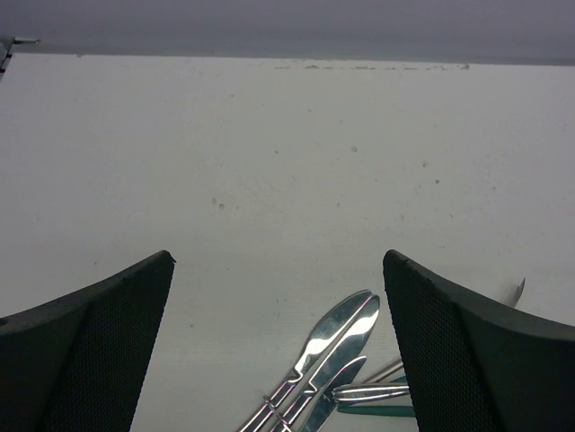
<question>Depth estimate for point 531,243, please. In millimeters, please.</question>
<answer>398 millimeters</answer>
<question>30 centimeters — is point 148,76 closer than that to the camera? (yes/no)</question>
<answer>no</answer>
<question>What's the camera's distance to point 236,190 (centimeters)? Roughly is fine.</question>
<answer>41 centimeters</answer>
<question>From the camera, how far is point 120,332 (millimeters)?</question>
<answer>103 millimeters</answer>
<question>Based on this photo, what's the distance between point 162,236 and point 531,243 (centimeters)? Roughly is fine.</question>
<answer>42 centimeters</answer>
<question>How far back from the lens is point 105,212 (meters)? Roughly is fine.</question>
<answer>0.39 meters</answer>
